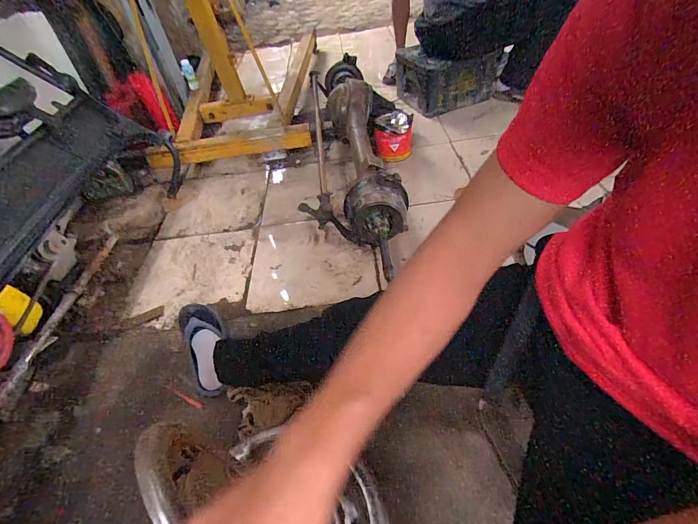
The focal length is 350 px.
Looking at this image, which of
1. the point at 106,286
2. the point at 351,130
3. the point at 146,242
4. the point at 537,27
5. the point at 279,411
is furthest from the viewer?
the point at 537,27

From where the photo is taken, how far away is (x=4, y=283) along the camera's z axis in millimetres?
929

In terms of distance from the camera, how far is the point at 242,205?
4.696ft

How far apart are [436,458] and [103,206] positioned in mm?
1478

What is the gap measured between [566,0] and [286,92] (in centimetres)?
144.3

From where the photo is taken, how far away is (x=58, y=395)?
34.24 inches

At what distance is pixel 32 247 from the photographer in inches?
39.40

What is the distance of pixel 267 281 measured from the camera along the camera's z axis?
1.136m

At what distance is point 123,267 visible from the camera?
47.23 inches

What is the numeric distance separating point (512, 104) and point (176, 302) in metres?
1.676

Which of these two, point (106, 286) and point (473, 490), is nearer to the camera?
point (473, 490)

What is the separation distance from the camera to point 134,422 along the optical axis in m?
0.850

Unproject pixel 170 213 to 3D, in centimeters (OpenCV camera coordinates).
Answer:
(-71.7, -19.4, 142.5)

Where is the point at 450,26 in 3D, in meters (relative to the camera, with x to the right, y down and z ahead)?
(0.471, -1.097, 1.644)

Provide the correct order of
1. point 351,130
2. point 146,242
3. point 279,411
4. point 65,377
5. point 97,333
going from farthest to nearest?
point 351,130 > point 146,242 > point 97,333 > point 65,377 > point 279,411

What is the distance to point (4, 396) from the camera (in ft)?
2.651

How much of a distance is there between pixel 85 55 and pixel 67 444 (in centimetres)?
161.2

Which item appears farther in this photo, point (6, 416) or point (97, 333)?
point (97, 333)

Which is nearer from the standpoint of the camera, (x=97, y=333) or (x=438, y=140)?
(x=97, y=333)

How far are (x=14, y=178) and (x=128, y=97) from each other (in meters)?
0.907

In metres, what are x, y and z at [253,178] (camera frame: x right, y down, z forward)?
(-0.419, -0.365, 1.552)

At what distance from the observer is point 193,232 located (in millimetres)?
1345

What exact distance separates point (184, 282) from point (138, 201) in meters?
0.561
